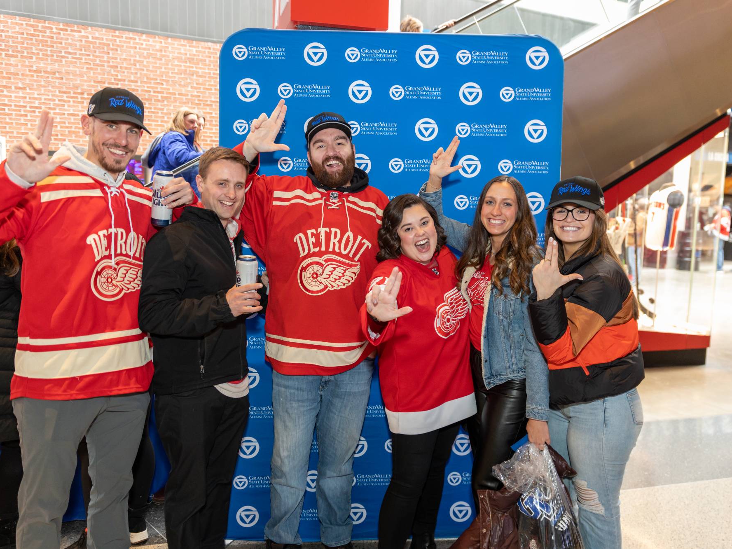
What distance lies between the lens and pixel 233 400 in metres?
2.08

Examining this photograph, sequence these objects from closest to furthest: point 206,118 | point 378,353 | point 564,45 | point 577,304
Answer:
point 577,304
point 378,353
point 564,45
point 206,118

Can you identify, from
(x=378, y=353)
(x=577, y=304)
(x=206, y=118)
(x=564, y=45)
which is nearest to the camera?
(x=577, y=304)

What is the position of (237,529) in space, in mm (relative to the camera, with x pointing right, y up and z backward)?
(-685, -1358, -2783)

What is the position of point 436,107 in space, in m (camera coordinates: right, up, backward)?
(0.37, 0.88, -2.77)

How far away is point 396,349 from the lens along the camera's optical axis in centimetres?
218

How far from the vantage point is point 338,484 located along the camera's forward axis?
243cm

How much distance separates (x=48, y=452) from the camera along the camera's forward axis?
1824 millimetres

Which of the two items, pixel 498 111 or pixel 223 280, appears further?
pixel 498 111

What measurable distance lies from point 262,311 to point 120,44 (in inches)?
351

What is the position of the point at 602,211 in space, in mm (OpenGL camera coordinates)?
(939, 249, -2103)

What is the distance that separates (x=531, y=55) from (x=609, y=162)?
10.1ft

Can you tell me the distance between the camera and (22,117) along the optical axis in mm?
8871

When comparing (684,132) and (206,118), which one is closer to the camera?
(684,132)

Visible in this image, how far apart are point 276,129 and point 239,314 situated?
876mm

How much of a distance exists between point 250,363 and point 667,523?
2519 mm

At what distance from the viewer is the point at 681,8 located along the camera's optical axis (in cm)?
479

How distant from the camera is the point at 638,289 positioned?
6471mm

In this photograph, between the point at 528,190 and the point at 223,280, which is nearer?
the point at 223,280

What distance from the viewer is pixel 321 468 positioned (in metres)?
2.45

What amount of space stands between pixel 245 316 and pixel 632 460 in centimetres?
322

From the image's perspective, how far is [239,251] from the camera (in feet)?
7.93

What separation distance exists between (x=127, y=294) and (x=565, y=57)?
15.6ft
